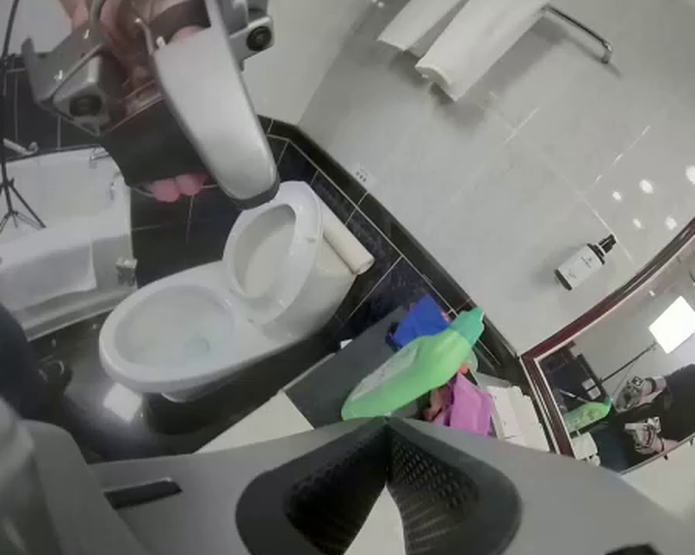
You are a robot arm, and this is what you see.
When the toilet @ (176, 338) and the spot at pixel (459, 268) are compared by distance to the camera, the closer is the spot at pixel (459, 268).
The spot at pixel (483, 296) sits 23 inches from the camera.
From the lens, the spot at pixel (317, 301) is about 31 inches away.
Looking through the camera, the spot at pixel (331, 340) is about 40 inches away.
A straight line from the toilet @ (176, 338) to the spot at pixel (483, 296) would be 42 inches long.
